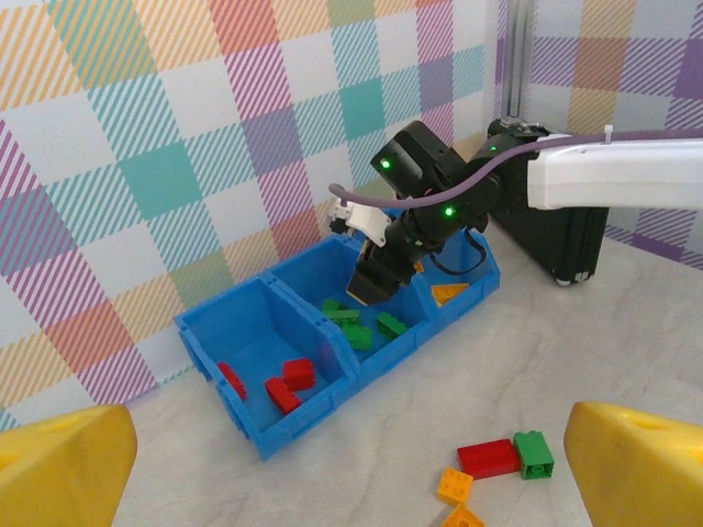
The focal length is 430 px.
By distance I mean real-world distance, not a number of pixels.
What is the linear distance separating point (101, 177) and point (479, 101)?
0.725m

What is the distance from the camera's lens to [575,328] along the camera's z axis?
2.152 feet

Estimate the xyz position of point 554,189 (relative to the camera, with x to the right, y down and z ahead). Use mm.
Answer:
(187, -68, 384)

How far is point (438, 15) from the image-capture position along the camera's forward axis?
75.0 cm

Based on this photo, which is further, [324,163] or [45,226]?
[324,163]

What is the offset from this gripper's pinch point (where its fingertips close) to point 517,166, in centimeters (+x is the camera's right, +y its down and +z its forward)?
(15.8, -12.6, 30.2)

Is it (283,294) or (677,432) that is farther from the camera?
(283,294)

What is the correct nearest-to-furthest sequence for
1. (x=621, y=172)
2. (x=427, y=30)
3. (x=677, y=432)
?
1. (x=677, y=432)
2. (x=621, y=172)
3. (x=427, y=30)

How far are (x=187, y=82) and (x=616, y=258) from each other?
768mm

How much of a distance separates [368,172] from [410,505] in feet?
1.777

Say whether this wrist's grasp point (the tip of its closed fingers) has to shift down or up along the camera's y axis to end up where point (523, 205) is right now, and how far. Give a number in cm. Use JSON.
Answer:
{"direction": "up", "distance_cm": 9.1}

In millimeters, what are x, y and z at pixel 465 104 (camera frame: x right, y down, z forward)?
(244, -327, 876)

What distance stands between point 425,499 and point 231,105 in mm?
561

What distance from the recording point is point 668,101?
718 millimetres

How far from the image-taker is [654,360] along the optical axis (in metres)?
0.589

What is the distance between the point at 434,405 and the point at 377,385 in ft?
0.284

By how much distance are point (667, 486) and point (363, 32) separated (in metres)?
0.732

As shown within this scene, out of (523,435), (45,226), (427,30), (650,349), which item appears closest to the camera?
(523,435)

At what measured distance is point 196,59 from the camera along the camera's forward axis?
1.818ft

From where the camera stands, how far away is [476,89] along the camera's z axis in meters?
0.876

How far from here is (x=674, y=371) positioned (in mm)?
569

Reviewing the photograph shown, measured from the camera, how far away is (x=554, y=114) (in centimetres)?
88.8

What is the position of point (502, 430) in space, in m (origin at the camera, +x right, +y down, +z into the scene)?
(0.196, 0.207, 0.536)

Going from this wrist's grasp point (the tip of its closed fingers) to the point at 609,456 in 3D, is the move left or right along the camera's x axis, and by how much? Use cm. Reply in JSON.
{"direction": "right", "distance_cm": 4.8}

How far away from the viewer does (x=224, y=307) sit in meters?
0.666

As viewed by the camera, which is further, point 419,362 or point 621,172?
point 419,362

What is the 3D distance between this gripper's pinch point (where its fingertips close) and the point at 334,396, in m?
0.485
